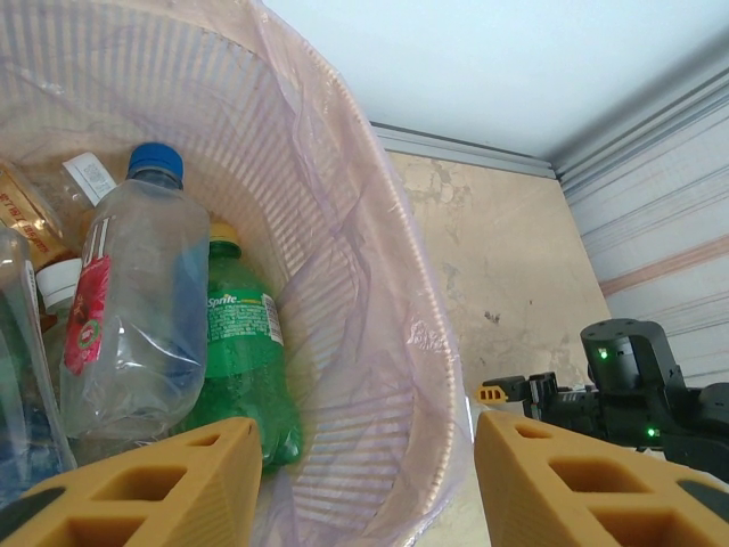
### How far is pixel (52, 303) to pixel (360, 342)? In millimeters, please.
146mm

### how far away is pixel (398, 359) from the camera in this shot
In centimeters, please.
18.8cm

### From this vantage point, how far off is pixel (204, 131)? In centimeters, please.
25.8cm

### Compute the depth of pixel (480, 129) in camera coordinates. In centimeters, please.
83.0cm

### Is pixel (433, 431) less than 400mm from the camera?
yes

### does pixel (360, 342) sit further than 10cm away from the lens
yes

